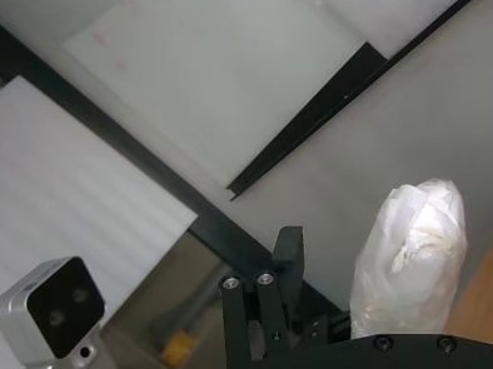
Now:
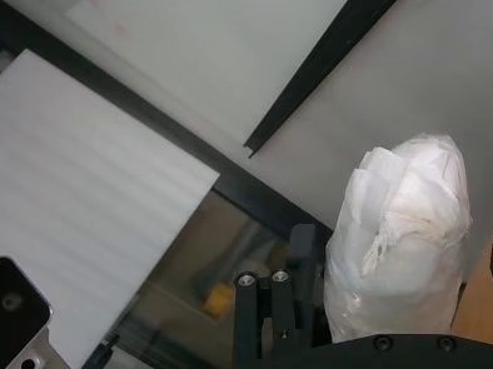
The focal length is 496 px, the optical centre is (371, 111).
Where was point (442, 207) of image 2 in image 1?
[449, 229]
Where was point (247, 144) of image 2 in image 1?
[229, 187]
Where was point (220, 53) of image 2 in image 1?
[218, 97]
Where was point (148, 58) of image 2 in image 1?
[143, 95]
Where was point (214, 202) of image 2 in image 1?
[188, 243]
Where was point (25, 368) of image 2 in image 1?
[83, 353]
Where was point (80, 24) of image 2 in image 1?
[80, 57]
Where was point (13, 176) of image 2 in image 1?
out of view
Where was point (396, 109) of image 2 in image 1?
[382, 163]
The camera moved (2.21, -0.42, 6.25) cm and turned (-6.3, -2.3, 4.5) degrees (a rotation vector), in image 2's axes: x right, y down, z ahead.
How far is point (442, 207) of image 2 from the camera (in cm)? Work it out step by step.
In image 1: (449, 229)
Lens distortion: small
Corrected for the turn = (449, 229) rotated by (6.3, 2.3, -4.5) degrees = (475, 166)
Shift in y = 166 - 207 = -41 px
Pixels from centre = 166 - 111 = 55 px
Depth = (focal length * move down - pixels from centre * move ahead) / shift = (496 * (-0.42) - 55 * 6.25) / (-41) = (-208.32 - 343.75) / (-41) = -552.07 / (-41) = 13.5 cm
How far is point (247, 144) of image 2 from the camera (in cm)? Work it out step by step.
In image 1: (229, 187)
Lens distortion: small
Corrected for the turn = (229, 187) rotated by (6.3, 2.3, -4.5) degrees = (256, 141)
Shift in x = 256 - 247 = 9 px, too small to triangulate
Estimated depth ≈ 188.4 cm
